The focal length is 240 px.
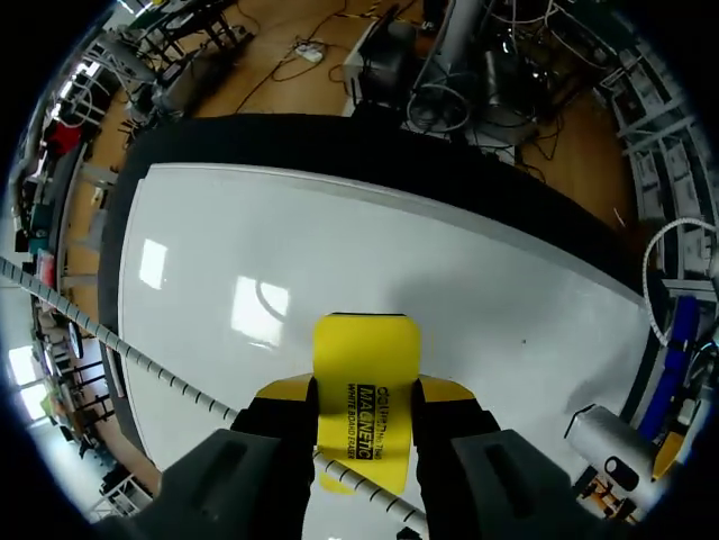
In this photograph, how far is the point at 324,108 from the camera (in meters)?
0.986

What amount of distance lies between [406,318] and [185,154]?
314 millimetres

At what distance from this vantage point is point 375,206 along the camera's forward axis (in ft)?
0.634

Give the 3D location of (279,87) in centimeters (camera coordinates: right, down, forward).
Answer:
(-51.0, -111.1, 100.2)

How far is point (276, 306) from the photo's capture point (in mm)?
197

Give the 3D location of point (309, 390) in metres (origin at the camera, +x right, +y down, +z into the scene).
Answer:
(-0.023, 0.047, 0.087)

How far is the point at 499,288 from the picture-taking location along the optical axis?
188 mm

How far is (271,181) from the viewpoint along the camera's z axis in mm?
197

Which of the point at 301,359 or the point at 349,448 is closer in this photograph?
the point at 349,448

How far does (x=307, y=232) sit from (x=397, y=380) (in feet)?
0.474

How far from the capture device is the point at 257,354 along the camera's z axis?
7.81 inches

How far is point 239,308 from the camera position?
0.652 feet

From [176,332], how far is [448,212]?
0.312m

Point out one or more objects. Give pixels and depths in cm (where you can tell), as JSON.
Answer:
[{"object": "whiteboard", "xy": [338, 249], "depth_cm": 19.5}, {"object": "eraser", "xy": [365, 350], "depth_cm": 9.7}, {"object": "probe", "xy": [612, 444]}]

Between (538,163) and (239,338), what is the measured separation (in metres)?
1.399

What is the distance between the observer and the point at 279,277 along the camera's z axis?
0.197 metres

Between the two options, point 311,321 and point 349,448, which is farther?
point 311,321
